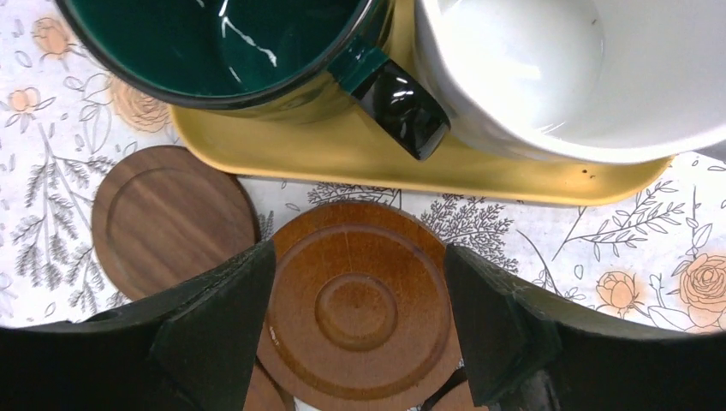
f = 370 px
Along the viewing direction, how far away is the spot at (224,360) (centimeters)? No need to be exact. Around 10 cm.
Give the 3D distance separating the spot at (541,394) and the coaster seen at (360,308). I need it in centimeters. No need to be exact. approx 12 cm
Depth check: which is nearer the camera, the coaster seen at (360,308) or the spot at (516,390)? That would be the spot at (516,390).
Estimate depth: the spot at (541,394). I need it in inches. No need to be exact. 3 in from the camera.
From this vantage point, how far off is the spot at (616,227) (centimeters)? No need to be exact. It's roughly 17 cm from the lens.
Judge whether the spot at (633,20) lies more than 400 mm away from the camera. no
